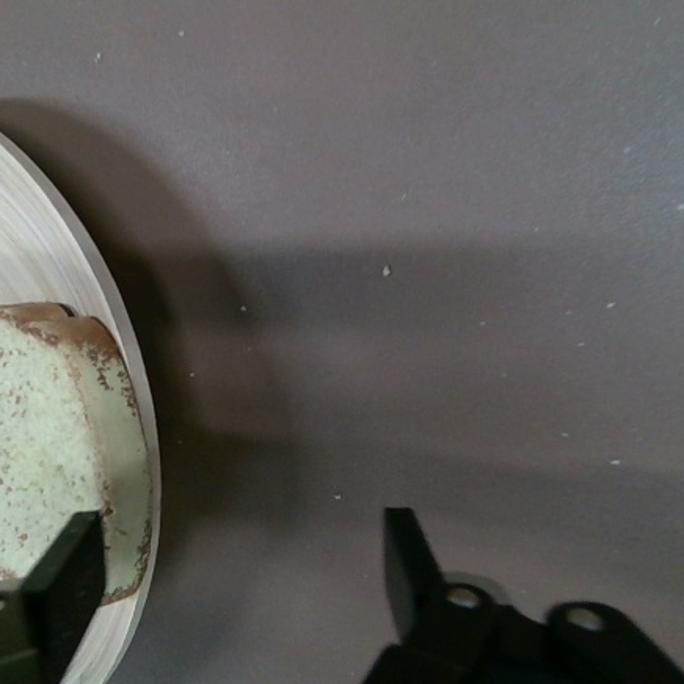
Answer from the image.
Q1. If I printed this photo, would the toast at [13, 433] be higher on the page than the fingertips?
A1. Yes.

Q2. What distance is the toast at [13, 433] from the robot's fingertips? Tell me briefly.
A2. The straight-line distance between the gripper tips and the toast at [13, 433] is 10.8 centimeters.

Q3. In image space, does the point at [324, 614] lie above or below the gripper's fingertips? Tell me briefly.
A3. The point at [324, 614] appears below the gripper's fingertips in the frame.

